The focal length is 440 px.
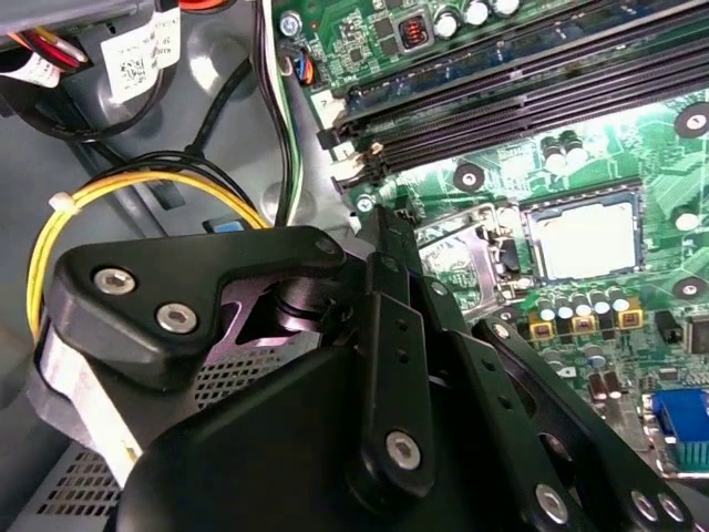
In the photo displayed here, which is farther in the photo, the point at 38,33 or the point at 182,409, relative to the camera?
the point at 38,33

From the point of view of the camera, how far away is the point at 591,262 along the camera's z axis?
17.7cm

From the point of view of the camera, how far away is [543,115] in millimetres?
147

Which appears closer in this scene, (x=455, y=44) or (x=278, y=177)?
(x=455, y=44)

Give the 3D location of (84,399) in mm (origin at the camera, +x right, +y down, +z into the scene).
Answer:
(-44, 23, 72)

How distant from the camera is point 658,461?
21.0 centimetres

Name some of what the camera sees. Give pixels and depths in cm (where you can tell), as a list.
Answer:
- yellow cable (125, 180)
- cpu (584, 238): 17.1 cm

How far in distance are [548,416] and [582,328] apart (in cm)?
11.0

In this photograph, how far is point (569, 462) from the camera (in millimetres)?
96

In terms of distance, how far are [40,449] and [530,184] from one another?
20.3 cm

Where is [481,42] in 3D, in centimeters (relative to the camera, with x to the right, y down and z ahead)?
(4.0, -6.9, 13.6)

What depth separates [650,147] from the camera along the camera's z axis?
152mm

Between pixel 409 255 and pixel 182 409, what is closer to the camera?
pixel 182 409

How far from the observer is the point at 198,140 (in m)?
0.192

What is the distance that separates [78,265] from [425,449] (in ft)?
0.207

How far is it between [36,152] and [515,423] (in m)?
0.202

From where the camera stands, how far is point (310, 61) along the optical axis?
144 mm

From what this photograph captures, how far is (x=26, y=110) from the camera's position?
123 mm
